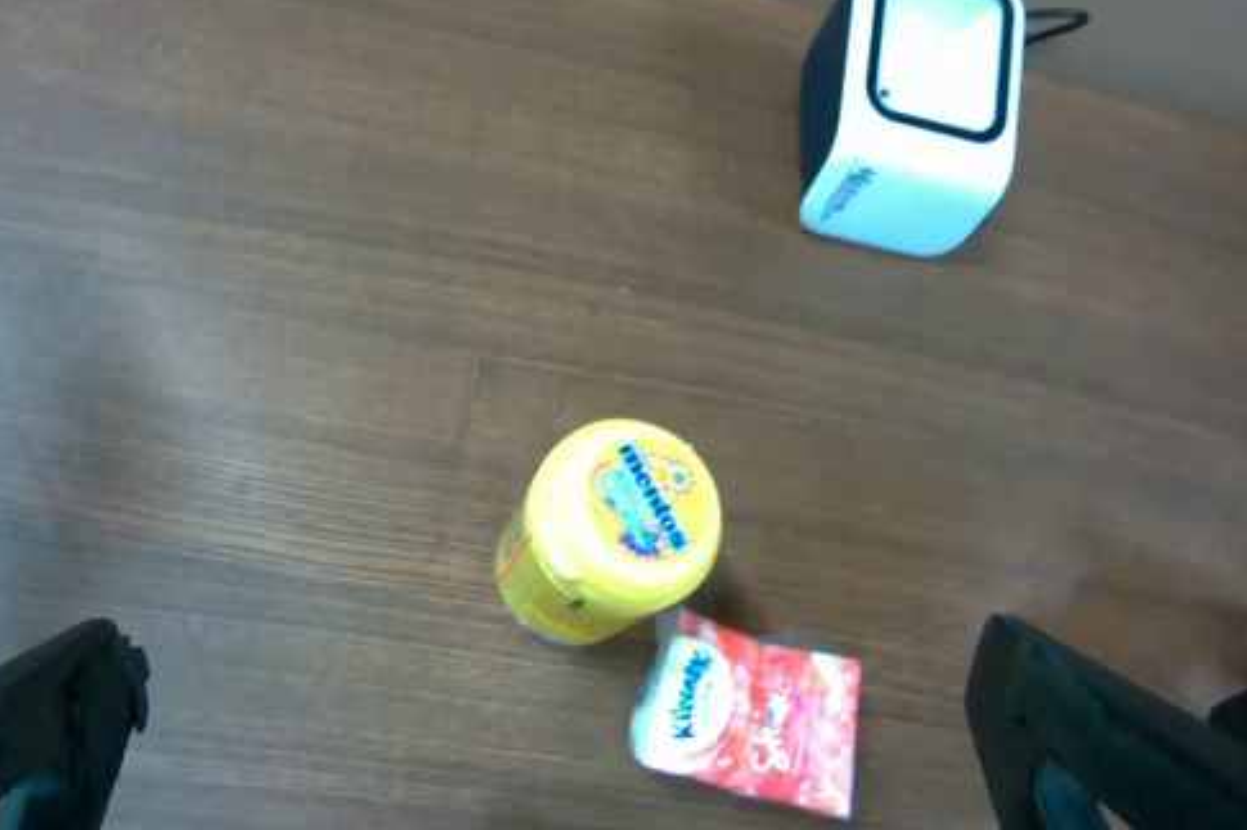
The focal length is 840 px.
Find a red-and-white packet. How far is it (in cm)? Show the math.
Location: (744, 715)
Edges: (649, 684), (854, 742)
Span in pixels = √((854 − 649)² + (742 − 684)²) = 213 px
Real span ≈ 7.3 cm
Depth = focal length × real span ÷ span in pixels = 840 × 7.3 ÷ 213 = 28.8 cm
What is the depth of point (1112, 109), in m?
0.520
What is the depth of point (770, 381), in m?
0.378
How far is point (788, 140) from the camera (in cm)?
44.8
